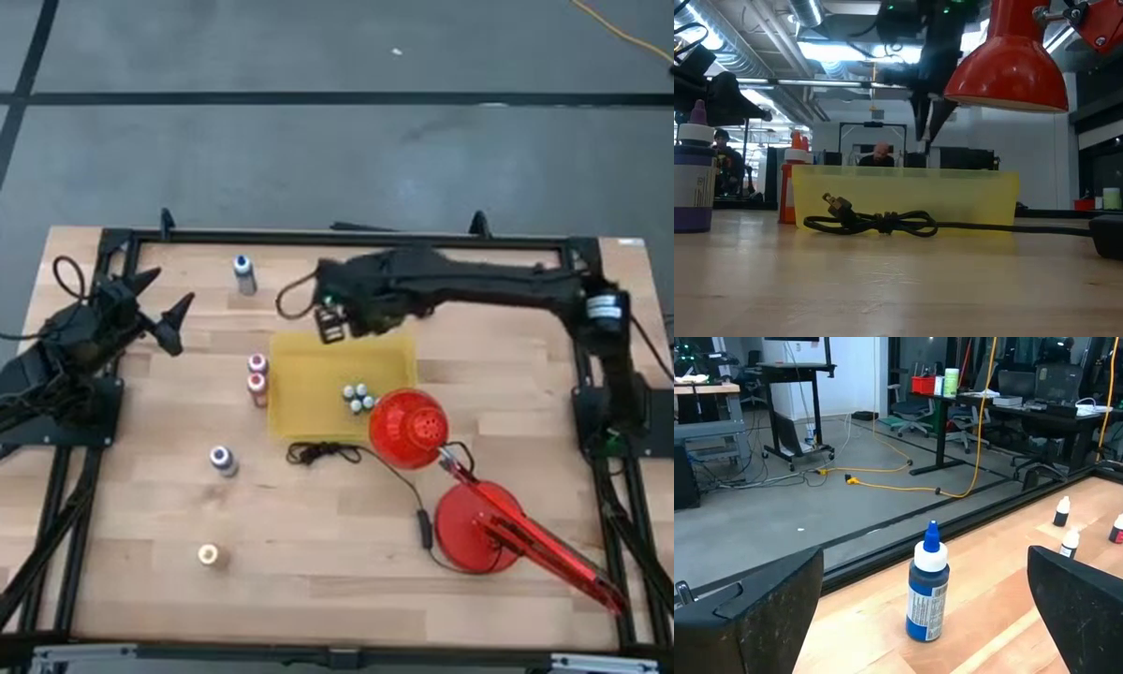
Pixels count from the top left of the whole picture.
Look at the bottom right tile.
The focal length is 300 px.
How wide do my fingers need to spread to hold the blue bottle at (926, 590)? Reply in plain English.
It's about 3.2 cm across.
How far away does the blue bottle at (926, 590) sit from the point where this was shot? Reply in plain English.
It's roughly 25.0 cm from the lens.
